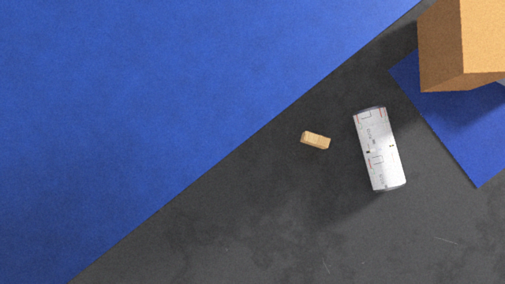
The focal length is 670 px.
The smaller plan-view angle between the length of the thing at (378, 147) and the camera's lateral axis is 75 deg.
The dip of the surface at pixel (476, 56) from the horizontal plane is 0 deg.
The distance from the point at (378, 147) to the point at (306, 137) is 116 millimetres.
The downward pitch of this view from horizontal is 88 deg.
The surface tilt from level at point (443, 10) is 90 deg.
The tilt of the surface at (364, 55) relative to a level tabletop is 0 deg.
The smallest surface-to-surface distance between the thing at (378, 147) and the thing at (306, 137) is 50 millimetres.
